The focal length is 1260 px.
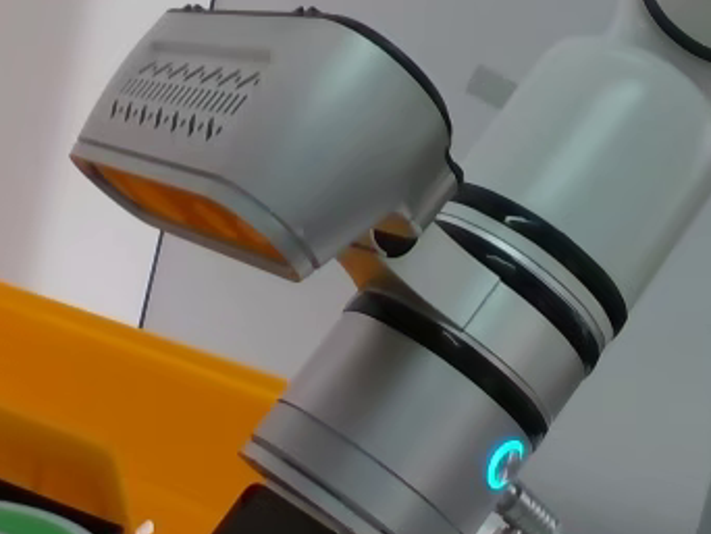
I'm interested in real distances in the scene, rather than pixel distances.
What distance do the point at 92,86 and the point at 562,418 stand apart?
1.191 feet

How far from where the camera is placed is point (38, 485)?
1.293 ft

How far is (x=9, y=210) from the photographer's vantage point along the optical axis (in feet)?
2.294

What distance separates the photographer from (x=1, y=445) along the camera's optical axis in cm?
39.7

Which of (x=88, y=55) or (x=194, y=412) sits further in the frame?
(x=88, y=55)

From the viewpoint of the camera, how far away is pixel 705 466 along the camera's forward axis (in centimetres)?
81.2

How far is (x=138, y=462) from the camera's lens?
529 millimetres

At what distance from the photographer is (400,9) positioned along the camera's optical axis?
0.834 meters

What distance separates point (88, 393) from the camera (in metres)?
0.537

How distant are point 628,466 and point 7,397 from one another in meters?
0.433

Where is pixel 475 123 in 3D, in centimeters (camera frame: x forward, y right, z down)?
(82.8, 7.8, -9.4)

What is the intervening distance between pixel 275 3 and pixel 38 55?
0.217m

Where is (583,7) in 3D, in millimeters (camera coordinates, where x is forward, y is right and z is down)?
(802, 145, -165)

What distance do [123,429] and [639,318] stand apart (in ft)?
1.300

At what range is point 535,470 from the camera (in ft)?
2.745

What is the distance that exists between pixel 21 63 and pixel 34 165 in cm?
6.3

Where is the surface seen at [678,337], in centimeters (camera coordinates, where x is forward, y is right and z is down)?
(80.6, 20.8, 4.6)

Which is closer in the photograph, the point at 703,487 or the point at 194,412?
the point at 194,412

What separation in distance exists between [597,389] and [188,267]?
0.962 feet

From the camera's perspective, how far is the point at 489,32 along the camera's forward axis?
2.688ft
